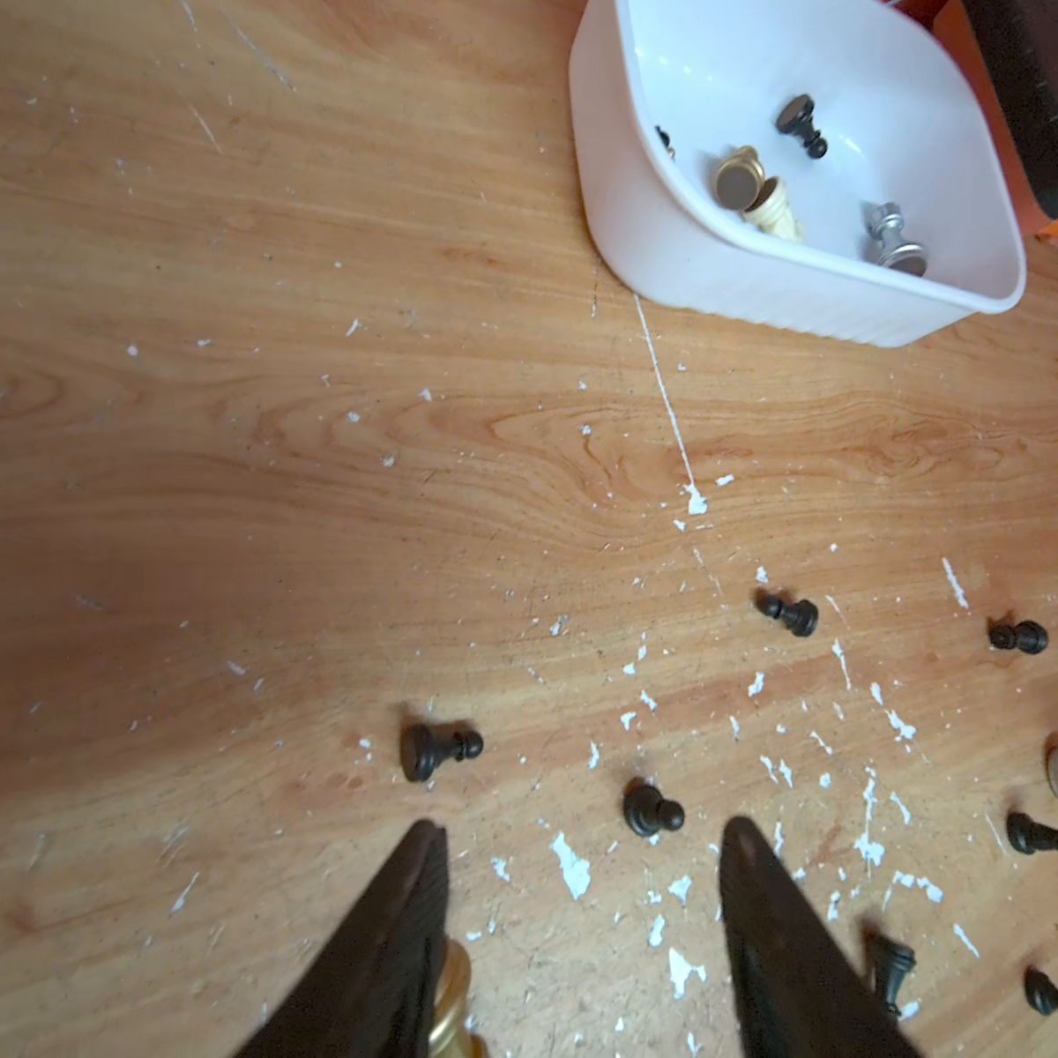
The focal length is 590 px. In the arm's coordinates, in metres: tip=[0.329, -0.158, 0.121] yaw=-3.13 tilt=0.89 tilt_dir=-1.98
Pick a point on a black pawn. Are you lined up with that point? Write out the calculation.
Black pawn: at (1031, 835)
Where the gripper would land if lowered straight down: (429, 787)
Gap right in the picture ~ 0.295 m
Gap up in the picture ~ -0.033 m
Picture right, in the arm's axes = (cos(yaw), sin(yaw)) = (cos(-3.13), sin(-3.13)) = (-1.000, -0.012)
Picture up, in the arm's axes = (-sin(yaw), cos(yaw)) = (0.012, -1.000)
Move = gap right * picture right + gap up * picture up = 0.295 * (-1.000, -0.012) + (-0.033) * (0.012, -1.000) = (-0.295, 0.029) m
Goal = tip + move = (0.329, -0.158) + (-0.295, 0.029) = (0.034, -0.129) m
Length of the move = sqrt((-0.295)**2 + 0.029**2) = 0.296 m
Lined up (within 0.02 m)? 0.296 >= 0.02, so no
